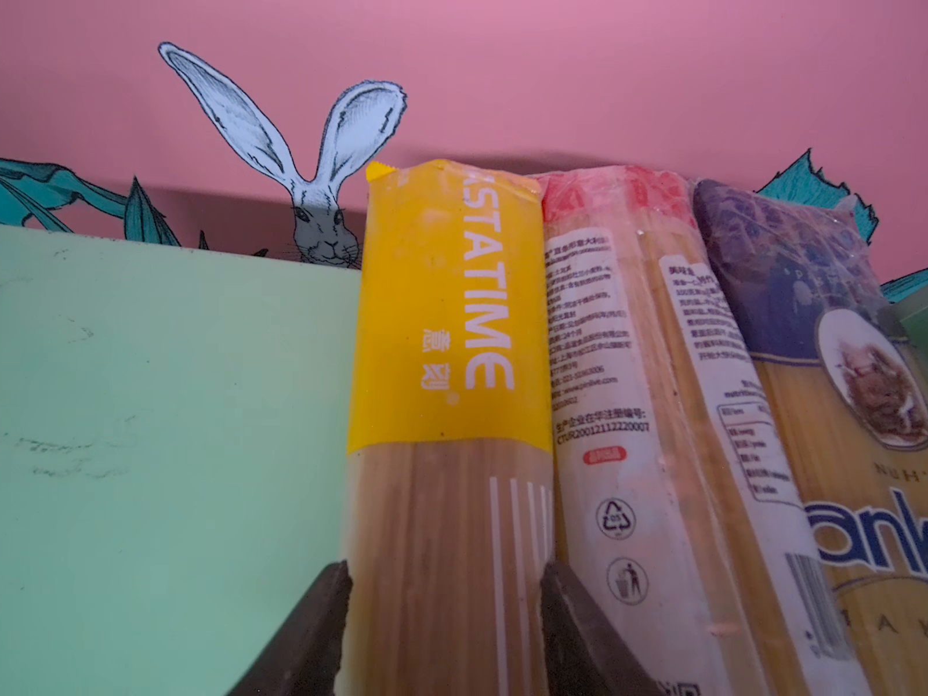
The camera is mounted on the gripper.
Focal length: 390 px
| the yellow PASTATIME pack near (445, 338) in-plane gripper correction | right: 0.3 cm / up: 3.3 cm |
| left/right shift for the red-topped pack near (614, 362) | right: 6.2 cm |
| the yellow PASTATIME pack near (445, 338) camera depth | 13.5 cm |
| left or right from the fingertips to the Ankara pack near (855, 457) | right |
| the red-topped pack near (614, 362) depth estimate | 13.6 cm |
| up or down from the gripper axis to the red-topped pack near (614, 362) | up |
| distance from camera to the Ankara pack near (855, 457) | 12.6 cm |
